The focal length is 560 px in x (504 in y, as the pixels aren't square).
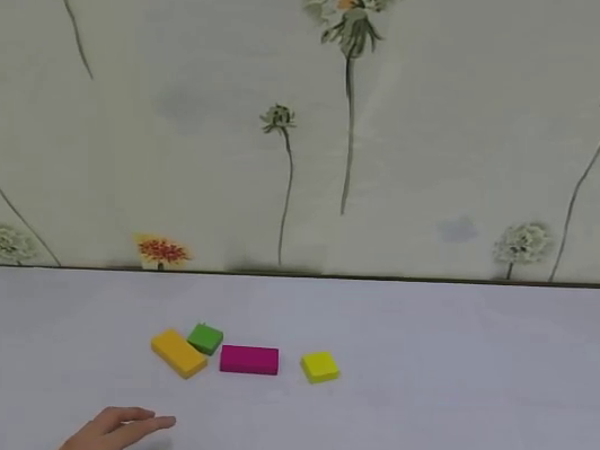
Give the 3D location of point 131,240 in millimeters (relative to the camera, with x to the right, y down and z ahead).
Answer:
(-196, 19, 633)

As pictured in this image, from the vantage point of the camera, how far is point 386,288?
2.358 ft

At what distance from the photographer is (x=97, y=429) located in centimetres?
40.8

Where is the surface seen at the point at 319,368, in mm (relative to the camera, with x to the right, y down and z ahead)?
(20, 164, 568)

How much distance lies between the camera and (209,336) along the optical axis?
575 millimetres

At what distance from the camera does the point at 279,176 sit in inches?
23.49

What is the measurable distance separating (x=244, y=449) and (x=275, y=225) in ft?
0.916

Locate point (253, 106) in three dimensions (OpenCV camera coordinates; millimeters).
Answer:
(-45, -122, 538)

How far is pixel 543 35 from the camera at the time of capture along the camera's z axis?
0.513 metres

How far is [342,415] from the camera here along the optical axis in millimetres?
528

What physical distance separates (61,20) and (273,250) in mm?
346

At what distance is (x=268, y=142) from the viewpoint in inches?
22.33

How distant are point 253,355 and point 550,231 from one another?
14.99 inches

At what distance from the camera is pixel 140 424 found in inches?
16.62

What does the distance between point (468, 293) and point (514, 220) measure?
4.85 inches

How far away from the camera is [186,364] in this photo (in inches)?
21.61
